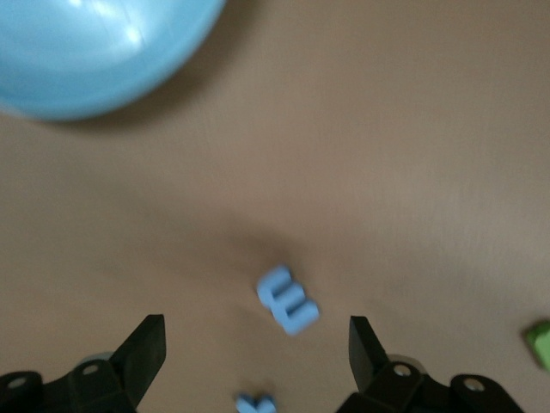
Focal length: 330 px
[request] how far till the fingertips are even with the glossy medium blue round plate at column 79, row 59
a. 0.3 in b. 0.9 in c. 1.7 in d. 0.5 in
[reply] b
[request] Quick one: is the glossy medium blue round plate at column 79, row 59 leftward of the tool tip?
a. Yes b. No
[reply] a
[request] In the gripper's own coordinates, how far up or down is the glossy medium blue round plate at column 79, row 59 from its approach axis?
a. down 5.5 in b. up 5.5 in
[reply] b
